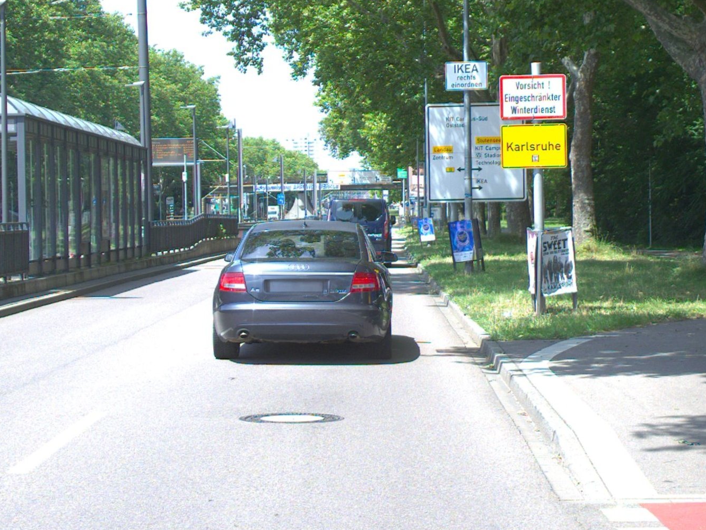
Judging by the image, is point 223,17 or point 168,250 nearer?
point 168,250

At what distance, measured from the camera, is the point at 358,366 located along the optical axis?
17.8m

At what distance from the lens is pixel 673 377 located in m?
15.6

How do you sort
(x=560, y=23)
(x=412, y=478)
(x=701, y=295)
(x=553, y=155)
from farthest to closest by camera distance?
(x=560, y=23) > (x=701, y=295) > (x=553, y=155) > (x=412, y=478)

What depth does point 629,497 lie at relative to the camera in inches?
403

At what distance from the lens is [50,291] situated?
30.6 metres

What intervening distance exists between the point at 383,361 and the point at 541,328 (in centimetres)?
387

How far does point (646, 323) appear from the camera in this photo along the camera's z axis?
22817 millimetres

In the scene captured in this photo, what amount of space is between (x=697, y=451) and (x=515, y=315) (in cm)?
1333

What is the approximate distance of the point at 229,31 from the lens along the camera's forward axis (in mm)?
69089

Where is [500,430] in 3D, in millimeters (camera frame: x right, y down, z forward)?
(1060, 1177, 13023)

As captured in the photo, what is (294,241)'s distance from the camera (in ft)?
59.2

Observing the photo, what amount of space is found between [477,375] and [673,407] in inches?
147

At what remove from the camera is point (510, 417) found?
13.8 metres

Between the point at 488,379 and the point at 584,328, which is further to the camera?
the point at 584,328

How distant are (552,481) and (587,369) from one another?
584 cm

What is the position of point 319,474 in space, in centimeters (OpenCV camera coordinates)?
(-20, 124, 1082)

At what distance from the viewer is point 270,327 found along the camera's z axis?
17416 mm

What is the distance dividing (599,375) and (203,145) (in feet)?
158

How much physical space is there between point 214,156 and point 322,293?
46.7 meters

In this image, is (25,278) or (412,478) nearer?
(412,478)

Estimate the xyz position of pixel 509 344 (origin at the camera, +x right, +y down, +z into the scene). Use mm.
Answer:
(1664, 840, 19363)

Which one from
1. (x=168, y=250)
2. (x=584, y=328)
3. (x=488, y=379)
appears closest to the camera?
(x=488, y=379)
